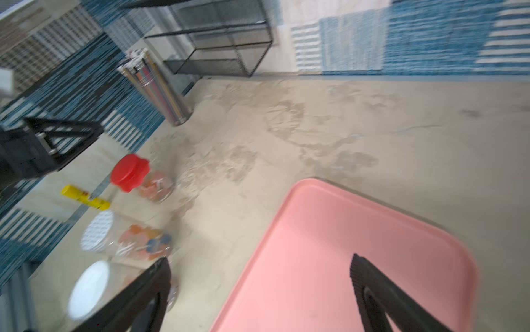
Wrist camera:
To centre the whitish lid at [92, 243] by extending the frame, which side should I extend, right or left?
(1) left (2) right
1

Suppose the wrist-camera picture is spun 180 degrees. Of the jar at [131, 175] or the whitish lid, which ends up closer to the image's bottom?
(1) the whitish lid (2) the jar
2

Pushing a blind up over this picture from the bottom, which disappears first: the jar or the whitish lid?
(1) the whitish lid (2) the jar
1

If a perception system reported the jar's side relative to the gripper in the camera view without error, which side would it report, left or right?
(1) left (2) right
1

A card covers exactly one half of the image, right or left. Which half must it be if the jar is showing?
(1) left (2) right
2

